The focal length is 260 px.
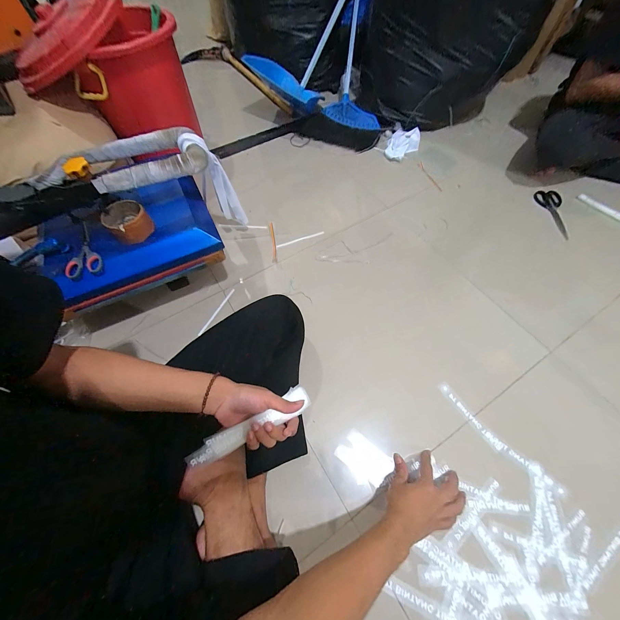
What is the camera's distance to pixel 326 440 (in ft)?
1.812

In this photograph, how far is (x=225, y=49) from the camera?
141.5cm

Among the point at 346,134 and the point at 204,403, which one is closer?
the point at 204,403

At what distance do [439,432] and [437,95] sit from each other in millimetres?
1126

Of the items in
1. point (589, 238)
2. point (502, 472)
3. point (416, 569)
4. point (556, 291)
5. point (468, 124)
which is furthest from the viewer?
point (468, 124)

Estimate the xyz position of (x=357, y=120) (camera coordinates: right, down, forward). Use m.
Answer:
(0.188, -0.745, 1.028)

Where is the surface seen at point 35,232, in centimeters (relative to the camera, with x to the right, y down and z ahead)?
(-55.6, -15.7, 52.7)

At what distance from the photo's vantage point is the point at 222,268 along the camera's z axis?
724 millimetres

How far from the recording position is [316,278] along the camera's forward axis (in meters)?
0.738

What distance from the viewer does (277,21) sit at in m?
1.046

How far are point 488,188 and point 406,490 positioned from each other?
0.915 m

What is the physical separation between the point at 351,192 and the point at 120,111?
0.857 meters

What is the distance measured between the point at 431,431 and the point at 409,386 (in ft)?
0.332

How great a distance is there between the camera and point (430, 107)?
975 millimetres

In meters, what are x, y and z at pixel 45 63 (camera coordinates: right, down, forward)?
(-0.824, -0.769, 0.812)

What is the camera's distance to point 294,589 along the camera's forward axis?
1.023ft

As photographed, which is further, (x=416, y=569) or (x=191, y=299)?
(x=191, y=299)

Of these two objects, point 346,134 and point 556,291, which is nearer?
point 556,291

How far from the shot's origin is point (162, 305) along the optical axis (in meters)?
0.709

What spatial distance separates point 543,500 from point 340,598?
45.1 cm

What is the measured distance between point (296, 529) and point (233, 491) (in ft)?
0.521

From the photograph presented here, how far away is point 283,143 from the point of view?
1015 millimetres

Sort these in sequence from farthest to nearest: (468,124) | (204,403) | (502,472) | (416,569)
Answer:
(468,124), (502,472), (416,569), (204,403)
